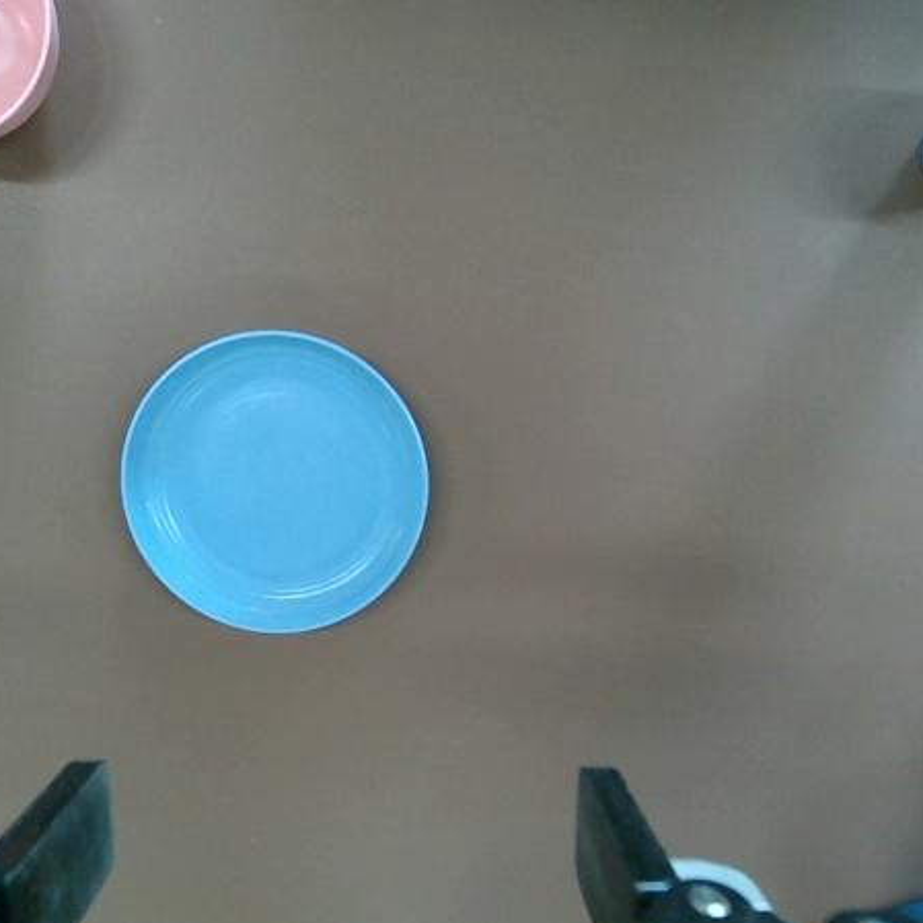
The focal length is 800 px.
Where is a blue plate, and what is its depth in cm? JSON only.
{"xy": [276, 480], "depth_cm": 53.7}
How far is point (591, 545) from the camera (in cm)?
55.1
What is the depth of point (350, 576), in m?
0.55
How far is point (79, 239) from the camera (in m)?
0.51
